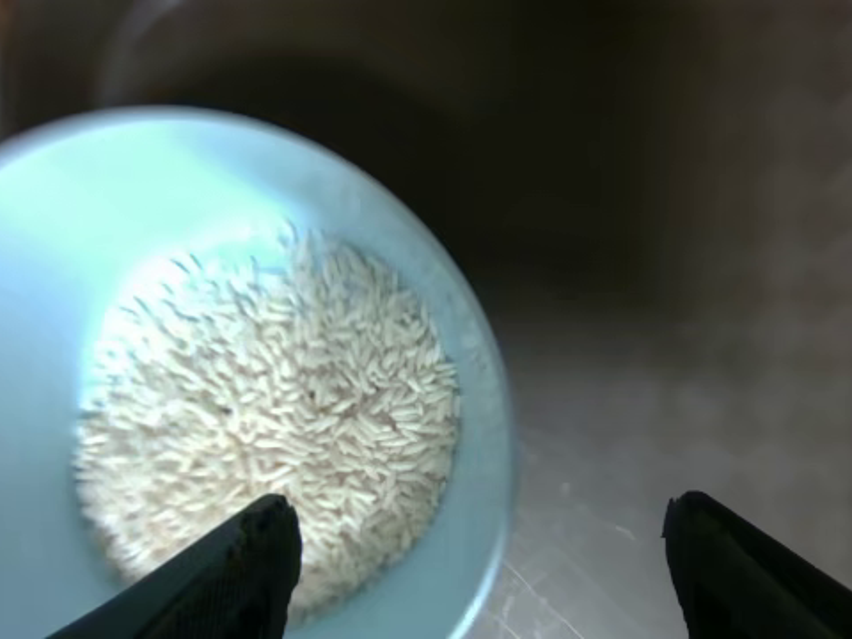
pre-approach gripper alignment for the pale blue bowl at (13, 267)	Left 3.6 in, up 1.3 in.
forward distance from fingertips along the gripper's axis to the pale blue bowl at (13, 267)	1.4 in.
